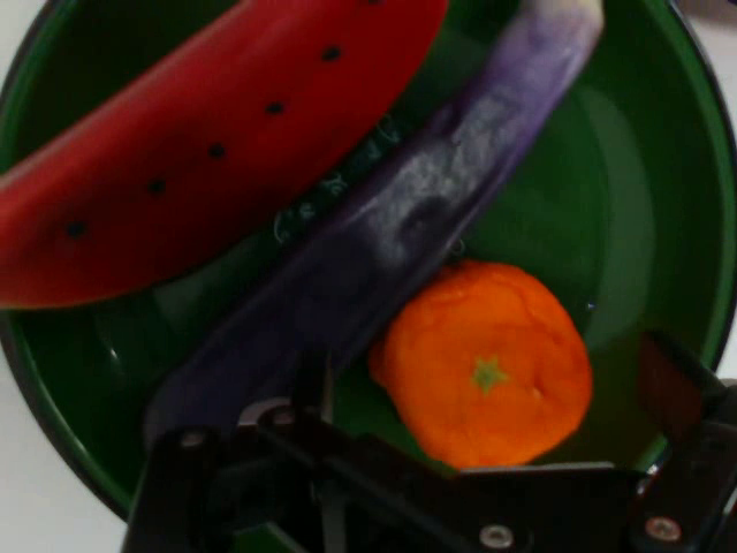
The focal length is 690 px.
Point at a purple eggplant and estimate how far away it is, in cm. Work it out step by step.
Pixel: (331, 294)
Edge pixels: (348, 196), (432, 276)
Size in the image = sqrt((432 - 348)^2 + (276 - 196)^2) = 116 px
Physical size: about 3.4 cm
Depth = focal length * physical size / size in the image = 690 * 3.4 / 116 = 20.2 cm
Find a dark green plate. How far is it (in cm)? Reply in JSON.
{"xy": [615, 212], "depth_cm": 23.1}
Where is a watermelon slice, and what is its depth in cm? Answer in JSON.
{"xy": [182, 164], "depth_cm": 17.6}
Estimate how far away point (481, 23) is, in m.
0.231
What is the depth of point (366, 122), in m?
0.215
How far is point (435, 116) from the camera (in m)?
0.201
